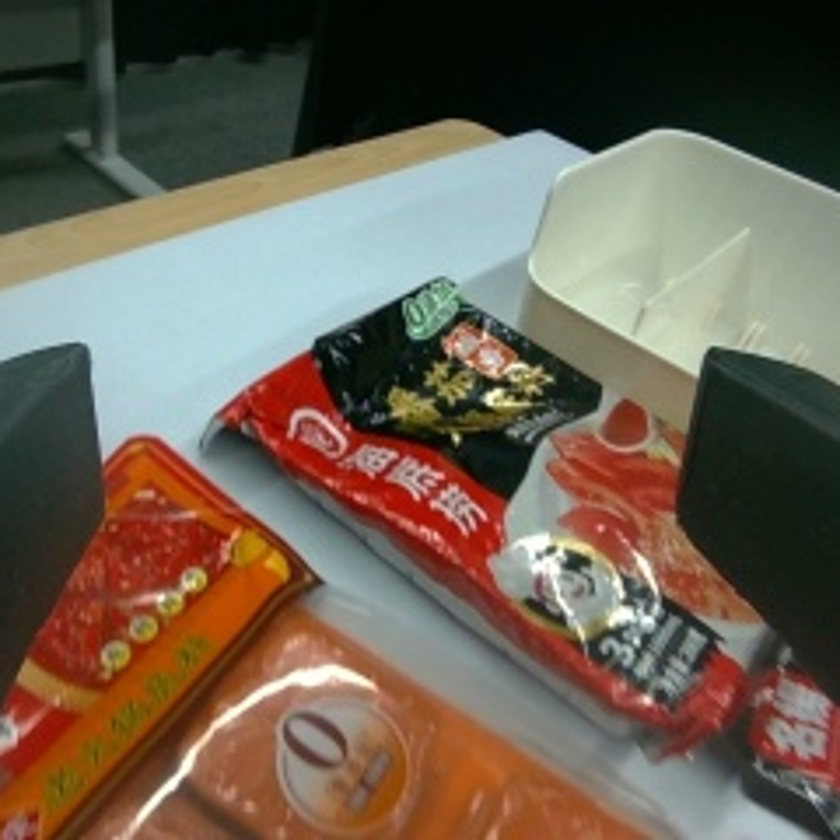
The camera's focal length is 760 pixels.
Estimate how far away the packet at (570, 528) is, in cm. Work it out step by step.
Physical size ≈ 18.5 cm
Opposite edges: (318, 341), (740, 654)
Size in pixels = √((740 - 318)² + (654 - 341)²) = 525 px
Depth = focal length × physical size / size in pixels = 760 × 18.5 / 525 = 26.8 cm
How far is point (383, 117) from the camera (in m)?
1.495
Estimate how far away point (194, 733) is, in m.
0.201
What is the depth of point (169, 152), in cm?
188.7
